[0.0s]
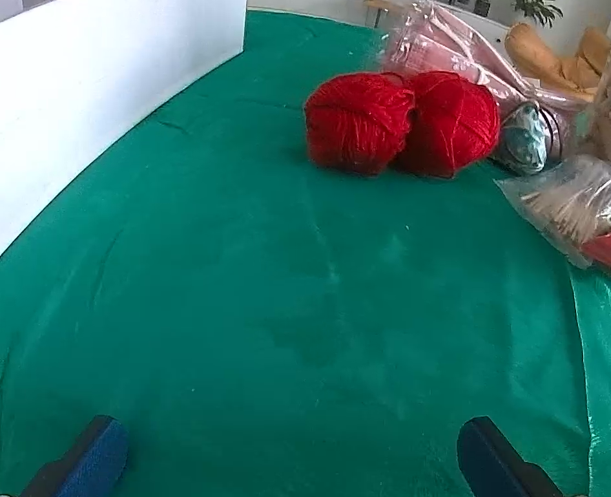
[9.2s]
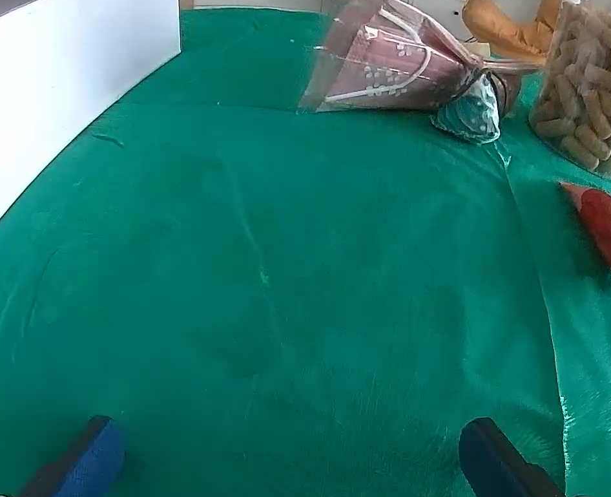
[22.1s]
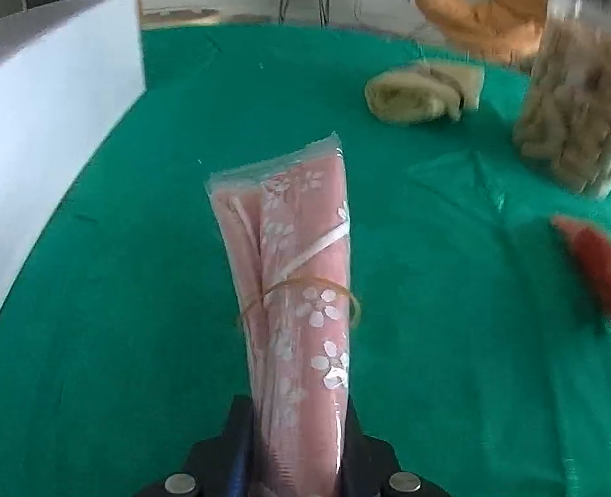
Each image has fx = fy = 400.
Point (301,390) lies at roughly 95 millimetres from the camera.
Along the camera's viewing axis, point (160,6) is 2373 millimetres out.
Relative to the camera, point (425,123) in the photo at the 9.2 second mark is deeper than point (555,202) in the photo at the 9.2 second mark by 47 millimetres.
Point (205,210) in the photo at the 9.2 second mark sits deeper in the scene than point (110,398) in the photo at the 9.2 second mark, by 70 millimetres.
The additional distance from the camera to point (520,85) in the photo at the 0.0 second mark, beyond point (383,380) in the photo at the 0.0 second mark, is 109 millimetres.
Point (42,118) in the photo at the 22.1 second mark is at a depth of 186 millimetres.
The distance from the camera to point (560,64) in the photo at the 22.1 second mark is 255 millimetres.
